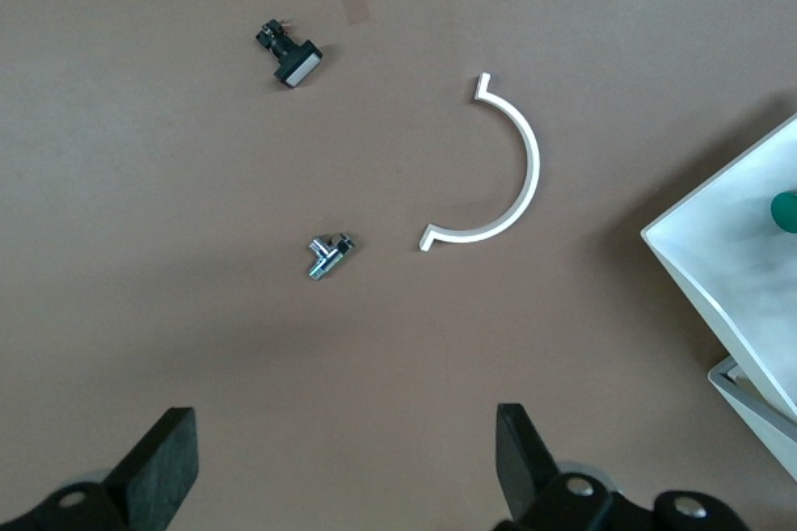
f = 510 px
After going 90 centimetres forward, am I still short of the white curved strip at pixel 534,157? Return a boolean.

false

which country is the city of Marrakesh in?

Marrakesh is in Morocco.

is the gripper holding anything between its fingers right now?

No, the gripper's fingers are empty.

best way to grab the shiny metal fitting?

Pinch it gently across its body

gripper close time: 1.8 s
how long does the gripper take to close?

The gripper takes 1.8 s to close.

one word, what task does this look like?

Sorting

